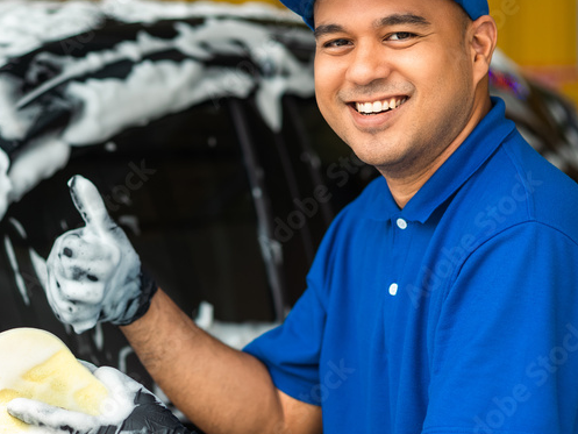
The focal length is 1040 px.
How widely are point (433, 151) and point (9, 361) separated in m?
0.59

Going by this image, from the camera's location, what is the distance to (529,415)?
1109 millimetres

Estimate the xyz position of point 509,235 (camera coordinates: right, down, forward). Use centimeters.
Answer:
(24, 2, 119)

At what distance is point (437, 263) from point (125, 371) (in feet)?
1.68

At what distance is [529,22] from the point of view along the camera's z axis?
4.78 metres

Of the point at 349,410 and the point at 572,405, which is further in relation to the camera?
the point at 349,410

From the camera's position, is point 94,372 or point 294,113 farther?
point 294,113

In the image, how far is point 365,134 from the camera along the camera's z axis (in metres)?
1.35

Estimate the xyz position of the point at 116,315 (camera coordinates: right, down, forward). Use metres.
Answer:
(-0.23, 0.13, 1.41)

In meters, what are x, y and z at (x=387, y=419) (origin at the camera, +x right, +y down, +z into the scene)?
(0.13, 0.27, 1.38)

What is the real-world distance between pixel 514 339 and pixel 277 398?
0.52 m

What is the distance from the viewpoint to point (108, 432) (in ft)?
3.63

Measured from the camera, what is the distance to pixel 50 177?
4.76 ft

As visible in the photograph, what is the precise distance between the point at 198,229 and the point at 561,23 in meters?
3.45

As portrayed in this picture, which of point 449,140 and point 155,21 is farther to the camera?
point 155,21

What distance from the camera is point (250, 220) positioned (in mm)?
1802

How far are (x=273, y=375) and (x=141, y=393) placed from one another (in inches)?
17.3

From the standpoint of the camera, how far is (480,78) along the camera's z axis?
139 cm

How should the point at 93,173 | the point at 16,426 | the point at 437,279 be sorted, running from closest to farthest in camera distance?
1. the point at 16,426
2. the point at 437,279
3. the point at 93,173

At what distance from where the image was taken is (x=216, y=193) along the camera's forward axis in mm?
1762

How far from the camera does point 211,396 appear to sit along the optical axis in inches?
58.8

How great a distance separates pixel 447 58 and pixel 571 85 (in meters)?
3.67

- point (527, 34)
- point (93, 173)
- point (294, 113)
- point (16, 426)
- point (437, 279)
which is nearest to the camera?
point (16, 426)
